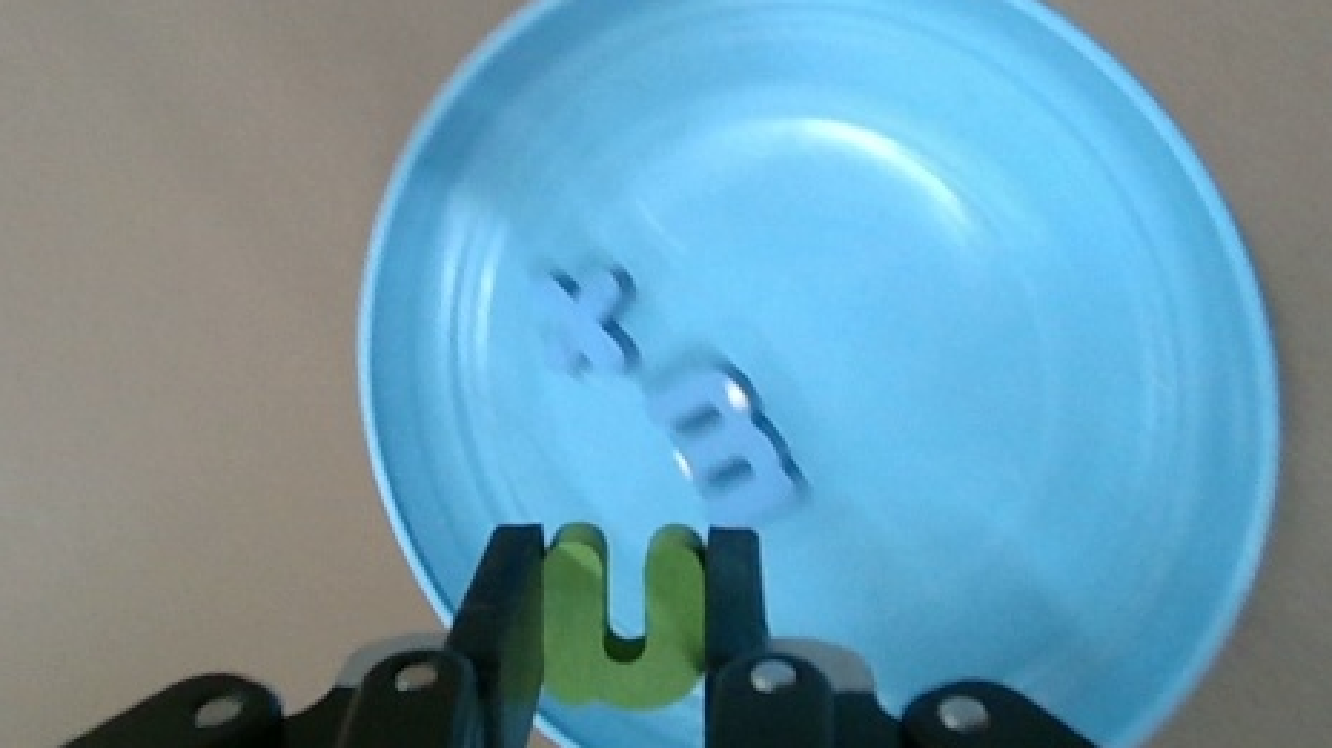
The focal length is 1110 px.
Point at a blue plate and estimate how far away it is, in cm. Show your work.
Location: (812, 170)
Edge pixels: (380, 218), (1275, 402)
Apparent size = sqrt((1275 - 380)**2 + (402 - 218)**2) = 914 px
Real size ~ 19.3 cm
Depth = focal length * real size / apparent size = 1110 * 19.3 / 914 = 23.4 cm
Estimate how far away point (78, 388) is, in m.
0.33
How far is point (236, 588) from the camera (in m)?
0.32
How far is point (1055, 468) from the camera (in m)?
0.24
